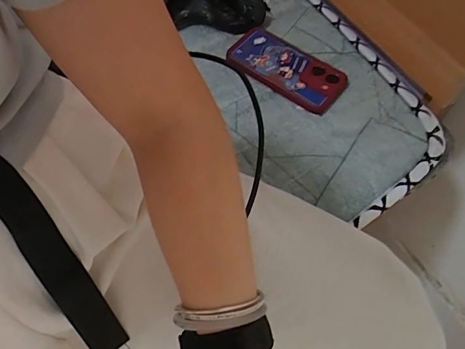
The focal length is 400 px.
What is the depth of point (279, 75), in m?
0.558
